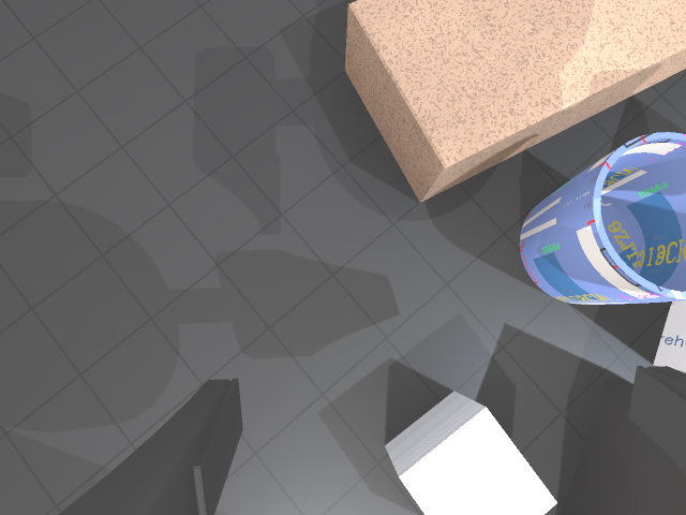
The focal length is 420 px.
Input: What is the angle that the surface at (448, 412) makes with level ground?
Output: around 90°
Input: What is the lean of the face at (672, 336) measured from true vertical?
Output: around 20°
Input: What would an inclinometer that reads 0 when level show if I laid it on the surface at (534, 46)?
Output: around 0°
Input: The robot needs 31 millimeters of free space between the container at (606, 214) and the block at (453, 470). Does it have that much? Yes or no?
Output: yes
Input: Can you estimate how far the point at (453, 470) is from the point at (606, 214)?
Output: around 121 millimeters
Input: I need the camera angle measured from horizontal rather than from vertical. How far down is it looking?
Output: around 80°
